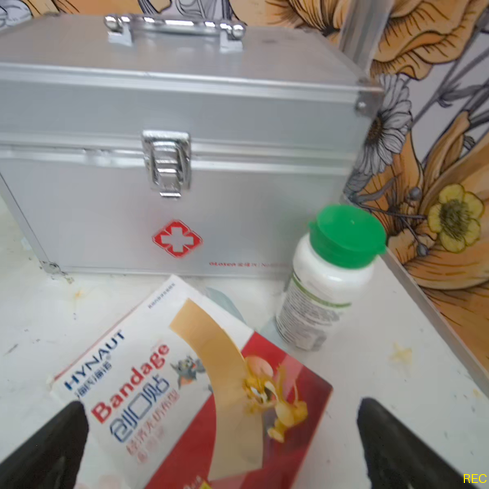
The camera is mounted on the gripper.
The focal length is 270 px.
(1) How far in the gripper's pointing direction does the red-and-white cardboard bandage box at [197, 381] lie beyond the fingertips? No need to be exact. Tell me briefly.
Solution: About 5 cm along the axis.
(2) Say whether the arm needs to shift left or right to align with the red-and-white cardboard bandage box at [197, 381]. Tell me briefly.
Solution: Left, judging by the image.
